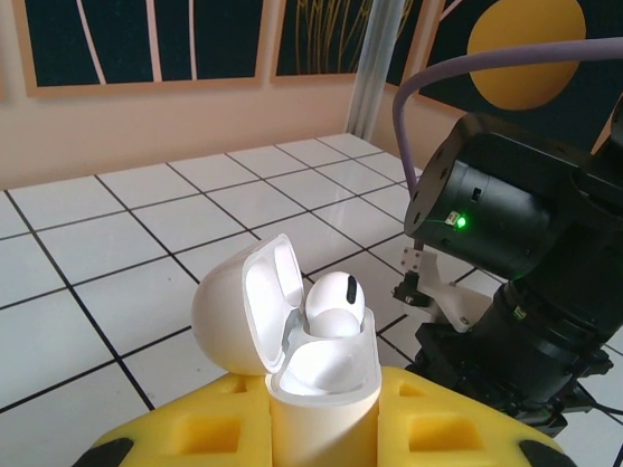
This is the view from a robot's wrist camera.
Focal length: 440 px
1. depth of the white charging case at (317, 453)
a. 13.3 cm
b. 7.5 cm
b.
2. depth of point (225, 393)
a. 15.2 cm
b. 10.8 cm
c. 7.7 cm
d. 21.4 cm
c.
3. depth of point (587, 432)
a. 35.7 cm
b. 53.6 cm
a.
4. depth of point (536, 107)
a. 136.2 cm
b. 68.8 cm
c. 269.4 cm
b.
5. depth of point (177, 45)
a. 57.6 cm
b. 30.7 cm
a.
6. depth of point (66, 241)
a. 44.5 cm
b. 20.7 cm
a.
